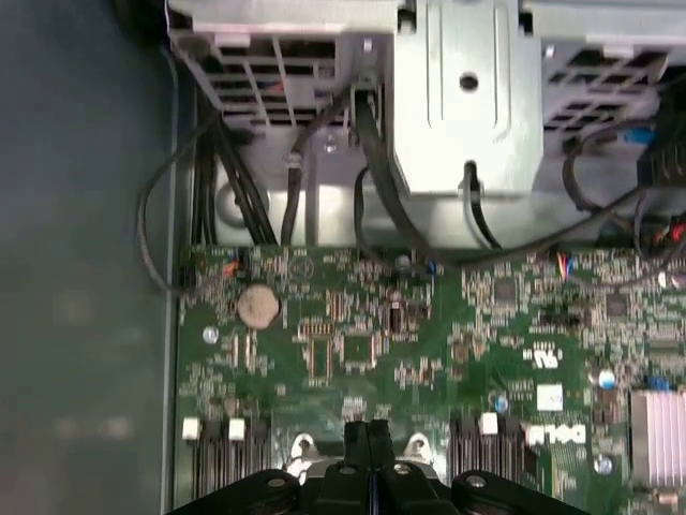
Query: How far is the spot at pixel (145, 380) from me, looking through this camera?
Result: about 17.9cm
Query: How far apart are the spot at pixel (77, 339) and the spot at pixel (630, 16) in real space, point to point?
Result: about 20.7cm
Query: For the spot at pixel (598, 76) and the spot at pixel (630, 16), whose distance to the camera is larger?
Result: the spot at pixel (598, 76)
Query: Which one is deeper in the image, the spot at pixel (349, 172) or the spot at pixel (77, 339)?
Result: the spot at pixel (349, 172)
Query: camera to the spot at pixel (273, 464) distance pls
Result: about 20.4cm
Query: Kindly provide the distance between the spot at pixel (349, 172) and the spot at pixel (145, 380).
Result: about 14.1cm
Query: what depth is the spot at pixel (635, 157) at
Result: about 23.4cm
